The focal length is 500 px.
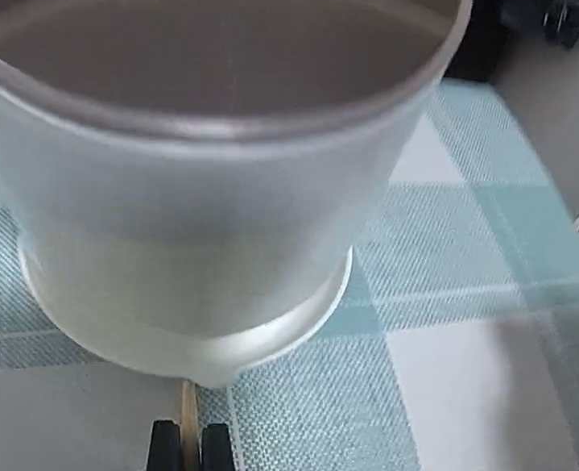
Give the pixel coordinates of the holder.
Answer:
(188, 107)

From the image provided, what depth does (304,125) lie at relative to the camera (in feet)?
0.267

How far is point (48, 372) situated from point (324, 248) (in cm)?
9.7

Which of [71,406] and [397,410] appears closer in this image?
[71,406]

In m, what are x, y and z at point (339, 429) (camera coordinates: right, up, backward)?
(0.018, -0.063, -0.157)

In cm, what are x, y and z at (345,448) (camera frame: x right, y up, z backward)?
(2.0, -6.9, -15.3)

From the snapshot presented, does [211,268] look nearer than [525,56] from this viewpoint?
Yes

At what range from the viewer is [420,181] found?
24.1cm

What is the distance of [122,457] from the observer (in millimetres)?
134

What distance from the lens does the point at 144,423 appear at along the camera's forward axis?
142 mm

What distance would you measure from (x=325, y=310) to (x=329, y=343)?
0.013 meters

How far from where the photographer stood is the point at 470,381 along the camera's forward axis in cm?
18.1

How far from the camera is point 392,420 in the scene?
0.163 meters

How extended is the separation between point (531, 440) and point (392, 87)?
156 mm

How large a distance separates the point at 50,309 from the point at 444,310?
0.151 m

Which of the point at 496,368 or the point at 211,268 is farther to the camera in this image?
the point at 496,368

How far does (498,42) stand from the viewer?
1.375ft

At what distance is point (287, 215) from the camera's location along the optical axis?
0.103 metres
